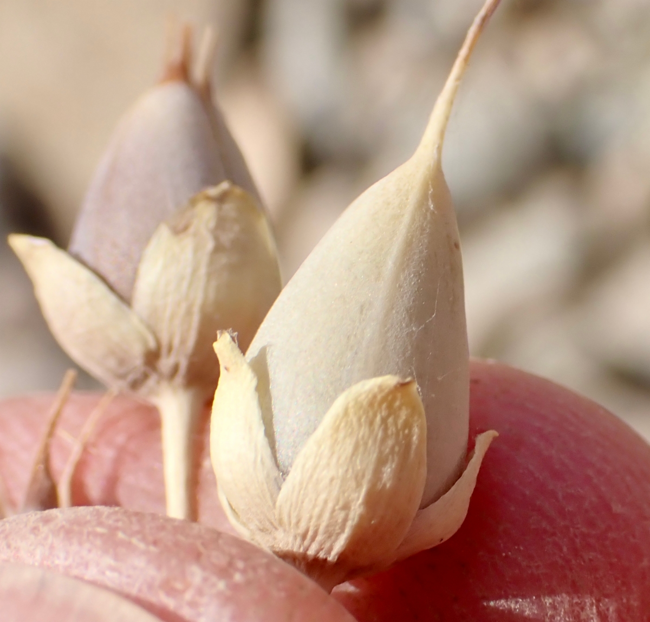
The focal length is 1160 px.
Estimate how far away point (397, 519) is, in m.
0.02
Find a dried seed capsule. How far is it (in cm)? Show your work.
Pixel: (162, 263)
Edge pixels: (168, 513), (184, 45)
Size in the image = √((184 - 168)² + (513 - 45)²) = 468 px
Real size ≈ 1.2 cm
Depth = focal length · real size / size in the image = 1160 · 1.2 / 468 = 3.0 cm
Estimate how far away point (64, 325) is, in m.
0.03
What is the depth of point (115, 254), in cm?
2.9
